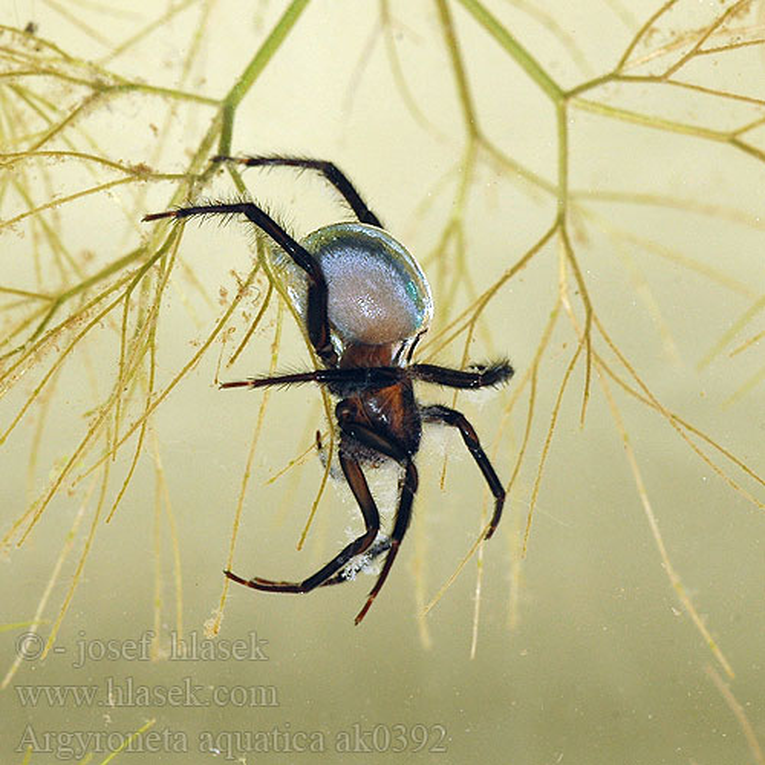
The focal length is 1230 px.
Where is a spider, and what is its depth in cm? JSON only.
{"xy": [364, 363], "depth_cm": 6.3}
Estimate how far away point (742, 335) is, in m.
0.077
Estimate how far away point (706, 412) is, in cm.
7.6
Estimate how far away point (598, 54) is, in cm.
7.7
